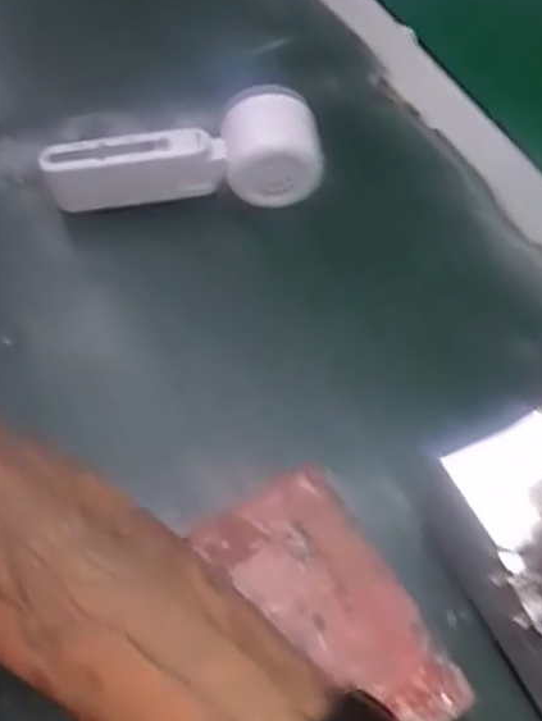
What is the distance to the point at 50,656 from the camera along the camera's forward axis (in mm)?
293

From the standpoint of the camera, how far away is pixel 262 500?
393mm

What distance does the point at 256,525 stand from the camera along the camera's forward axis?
1.272ft

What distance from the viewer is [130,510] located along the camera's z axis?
315 millimetres

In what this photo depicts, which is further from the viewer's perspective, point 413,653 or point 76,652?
point 413,653

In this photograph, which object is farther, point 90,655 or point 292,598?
point 292,598

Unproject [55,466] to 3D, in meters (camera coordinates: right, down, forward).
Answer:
(-0.080, 0.040, 0.318)

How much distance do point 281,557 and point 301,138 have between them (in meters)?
0.240

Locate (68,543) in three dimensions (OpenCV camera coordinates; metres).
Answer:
(-0.071, 0.064, 0.299)

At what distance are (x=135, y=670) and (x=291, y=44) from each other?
0.454 meters

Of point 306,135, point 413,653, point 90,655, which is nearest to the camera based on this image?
point 90,655

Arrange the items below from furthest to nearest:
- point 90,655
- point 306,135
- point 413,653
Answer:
point 306,135, point 413,653, point 90,655

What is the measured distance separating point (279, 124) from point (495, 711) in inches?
12.87

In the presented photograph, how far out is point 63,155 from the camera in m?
0.501

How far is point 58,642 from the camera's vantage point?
0.289 m

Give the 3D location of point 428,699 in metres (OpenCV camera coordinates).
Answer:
(0.065, 0.141, 0.345)

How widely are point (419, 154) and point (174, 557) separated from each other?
12.25 inches

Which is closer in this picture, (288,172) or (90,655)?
(90,655)

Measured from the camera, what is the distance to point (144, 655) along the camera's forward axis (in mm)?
280

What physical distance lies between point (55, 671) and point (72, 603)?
0.027 metres

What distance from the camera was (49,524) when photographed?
30.0 centimetres

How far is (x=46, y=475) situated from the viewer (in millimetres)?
311

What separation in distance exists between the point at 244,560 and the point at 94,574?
0.320ft
